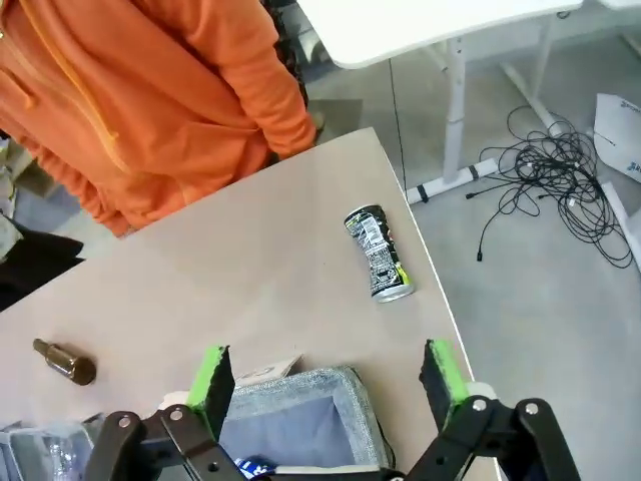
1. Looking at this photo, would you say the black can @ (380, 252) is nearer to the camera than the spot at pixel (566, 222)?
Yes.
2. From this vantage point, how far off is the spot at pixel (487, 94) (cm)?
144.8 cm.
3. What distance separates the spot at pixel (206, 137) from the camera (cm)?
53.7 cm.
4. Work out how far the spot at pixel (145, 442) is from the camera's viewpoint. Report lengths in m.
0.087 m.
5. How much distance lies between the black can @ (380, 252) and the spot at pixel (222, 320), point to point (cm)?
24.2 cm.
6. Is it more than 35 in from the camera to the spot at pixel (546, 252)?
Yes.
